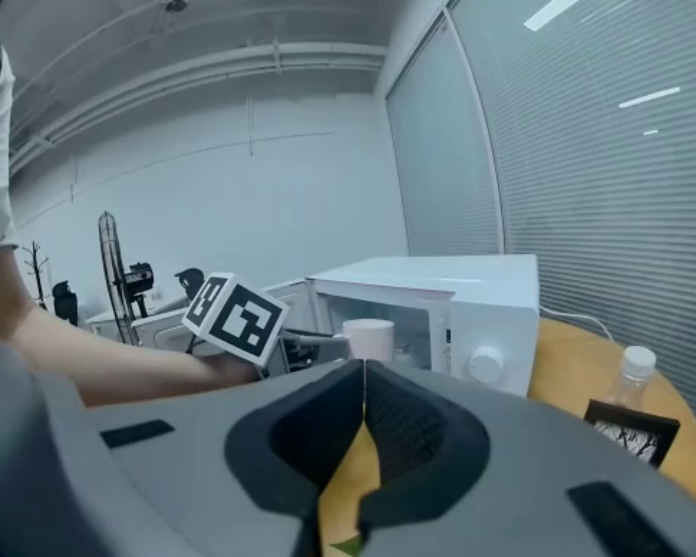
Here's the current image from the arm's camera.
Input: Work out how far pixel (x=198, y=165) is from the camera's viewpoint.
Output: 1741 millimetres
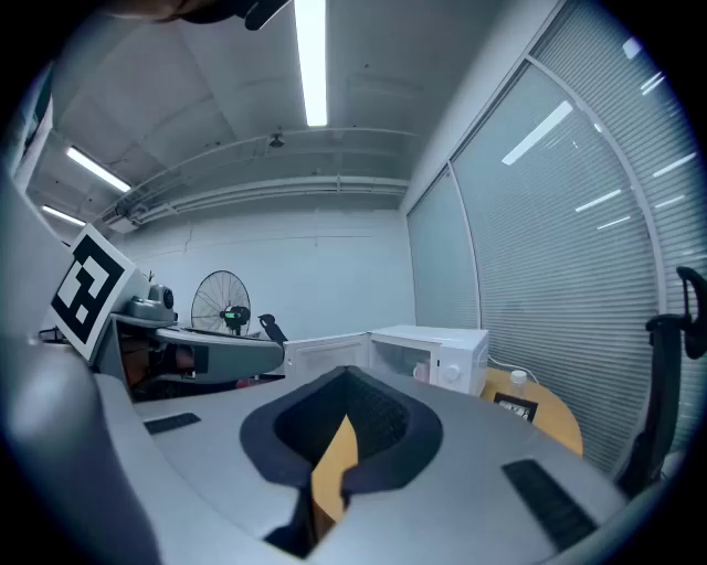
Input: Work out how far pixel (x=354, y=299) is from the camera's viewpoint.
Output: 2271 millimetres
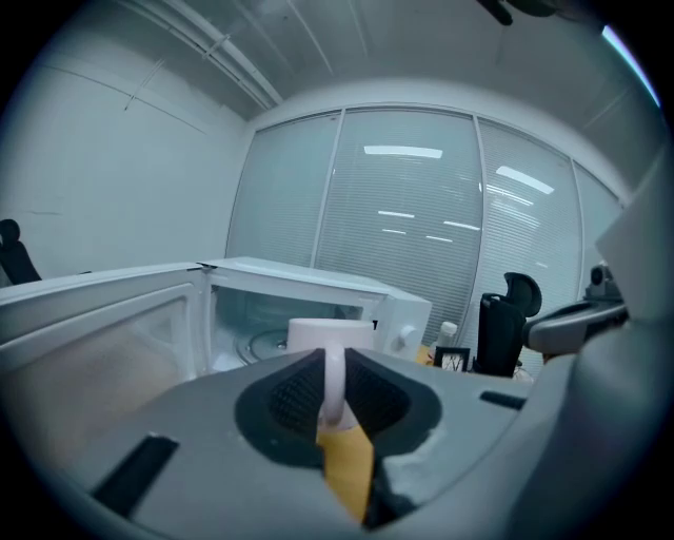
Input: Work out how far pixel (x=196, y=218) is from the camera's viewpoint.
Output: 1224 millimetres
